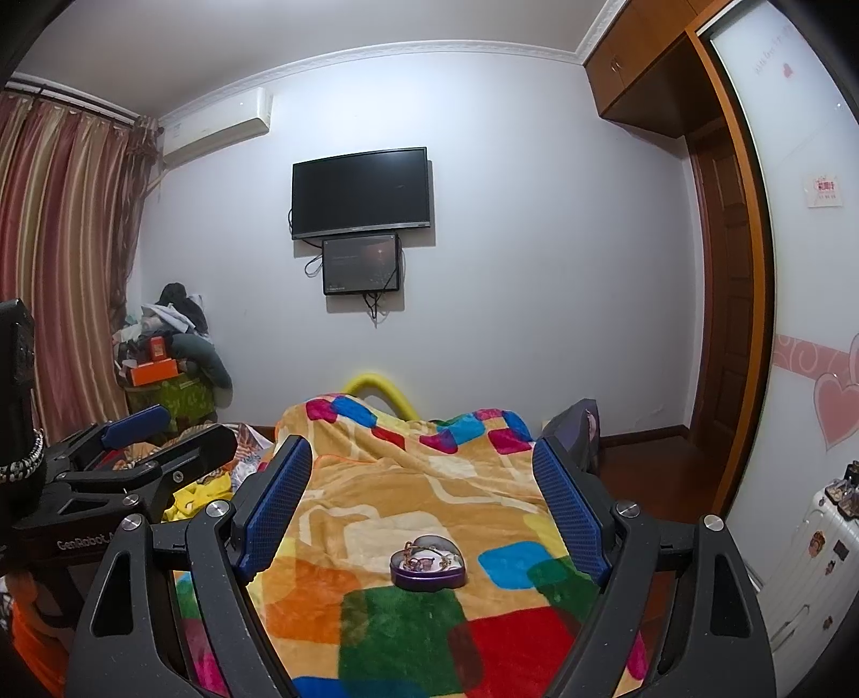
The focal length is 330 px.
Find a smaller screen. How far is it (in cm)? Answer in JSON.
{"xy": [361, 264], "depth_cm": 158.6}
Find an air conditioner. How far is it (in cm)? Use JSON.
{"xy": [217, 128], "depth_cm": 140.9}
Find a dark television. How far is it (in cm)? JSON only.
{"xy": [361, 193], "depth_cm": 152.2}
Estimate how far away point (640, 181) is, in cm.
146.9
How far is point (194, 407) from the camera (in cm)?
158.9
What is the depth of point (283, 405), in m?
1.833
